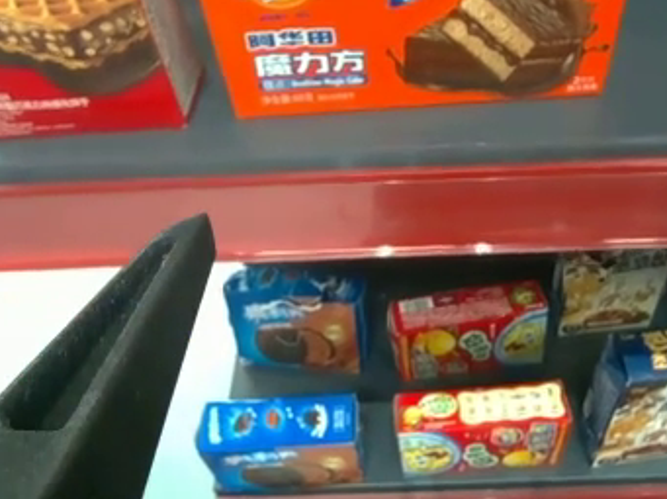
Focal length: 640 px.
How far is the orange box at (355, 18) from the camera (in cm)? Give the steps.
True size: about 16.3 cm
Edges: (208, 18), (619, 18)
Size in pixels = 619 - 208 = 411 px
Depth = focal length * true size / size in pixels = 640 * 16.3 / 411 = 25.4 cm
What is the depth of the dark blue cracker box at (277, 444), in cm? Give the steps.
True size: about 12.7 cm
Edges: (198, 449), (357, 439)
Size in pixels = sqrt((357 - 198)^2 + (449 - 439)^2) = 159 px
Depth = focal length * true size / size in pixels = 640 * 12.7 / 159 = 51.1 cm
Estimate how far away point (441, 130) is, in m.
0.273
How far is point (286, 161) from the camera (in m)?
0.266
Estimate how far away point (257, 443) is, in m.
0.506
